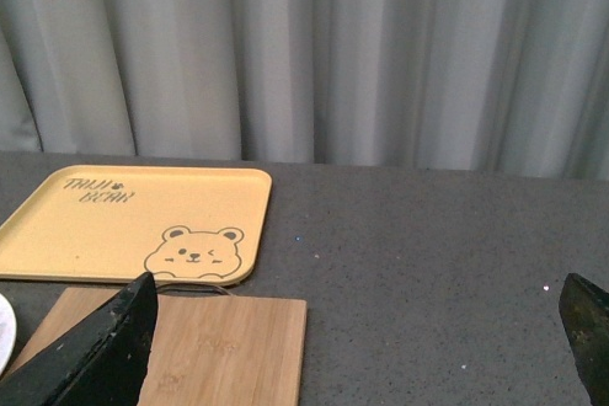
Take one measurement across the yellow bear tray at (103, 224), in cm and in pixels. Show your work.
Physical size ≈ 30.8 cm
Opposite edges: (6, 221), (261, 227)
Apparent size = √((261 - 6)² + (227 - 221)²) = 255 px
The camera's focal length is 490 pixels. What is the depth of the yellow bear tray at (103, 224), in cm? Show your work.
Depth = focal length · physical size / apparent size = 490 · 30.8 / 255 = 59.2 cm
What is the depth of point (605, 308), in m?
0.086
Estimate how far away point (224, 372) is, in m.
0.395
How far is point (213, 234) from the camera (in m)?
0.573
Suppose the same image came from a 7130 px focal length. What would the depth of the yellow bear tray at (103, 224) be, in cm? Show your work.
Depth = focal length · physical size / apparent size = 7130 · 30.8 / 255 = 861.2 cm
